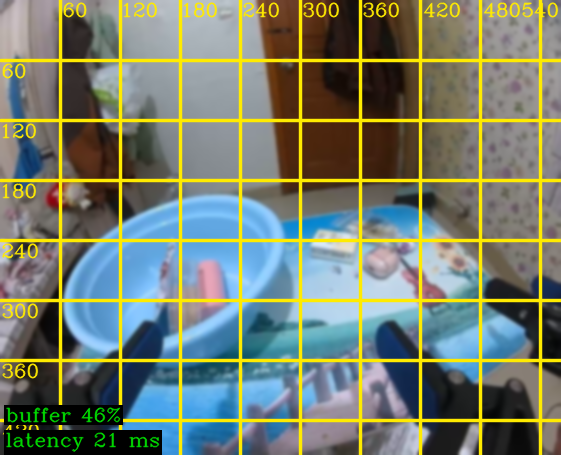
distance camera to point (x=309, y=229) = 42.7 centimetres
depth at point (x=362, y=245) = 37.6 centimetres
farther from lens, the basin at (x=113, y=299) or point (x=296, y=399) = The basin at (x=113, y=299)
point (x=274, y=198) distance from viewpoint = 175.6 centimetres
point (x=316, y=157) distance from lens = 168.1 centimetres
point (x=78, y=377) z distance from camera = 5.1 centimetres
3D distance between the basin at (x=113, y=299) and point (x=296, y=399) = 24.9 centimetres
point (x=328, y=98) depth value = 146.5 centimetres
